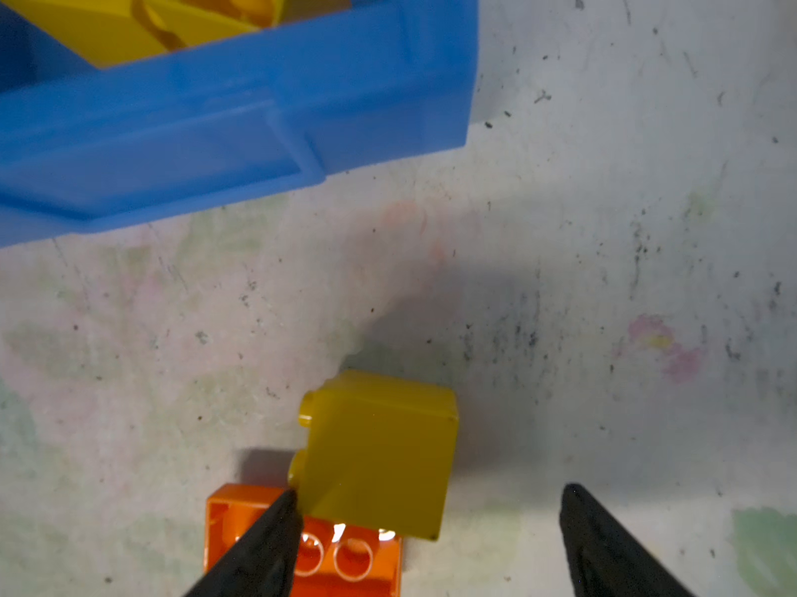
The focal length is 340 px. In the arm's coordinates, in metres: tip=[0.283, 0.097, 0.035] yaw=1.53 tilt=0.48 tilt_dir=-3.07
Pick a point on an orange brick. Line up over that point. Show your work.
Orange brick: at (351, 569)
Spot straight below the gripper: (425, 499)
Offset right in the image ≈ -0.024 m
Offset up in the image ≈ -0.028 m
Image right, in the arm's axes = (cos(yaw), sin(yaw)) = (cos(1.53), sin(1.53)) = (0.041, 0.999)
Image up, in the arm's axes = (-sin(yaw), cos(yaw)) = (-0.999, 0.041)
Move = offset right · image right + offset up · image up = -0.024 · (0.041, 0.999) + (-0.028) · (-0.999, 0.041) = (0.027, -0.025) m
Goal = tip + move = (0.283, 0.097) + (0.027, -0.025) = (0.310, 0.072) m
Length of the move = √(0.027² + (-0.025)²) = 0.037 m
Lined up already (within 0.02 m)? 0.037 ≥ 0.02, so no
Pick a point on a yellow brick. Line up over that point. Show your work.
Yellow brick: at (381, 454)
Spot straight below the gripper: (425, 499)
Offset right in the image ≈ -0.012 m
Offset up in the image ≈ 0.014 m
Image right, in the arm's axes = (cos(yaw), sin(yaw)) = (cos(1.53), sin(1.53)) = (0.041, 0.999)
Image up, in the arm's axes = (-sin(yaw), cos(yaw)) = (-0.999, 0.041)
Move = offset right · image right + offset up · image up = -0.012 · (0.041, 0.999) + 0.014 · (-0.999, 0.041) = (-0.014, -0.011) m
Goal = tip + move = (0.283, 0.097) + (-0.014, -0.011) = (0.269, 0.086) m
Length of the move = √((-0.014)² + (-0.011)²) = 0.018 m
Lined up already (within 0.02 m)? 0.018 < 0.02, so yes
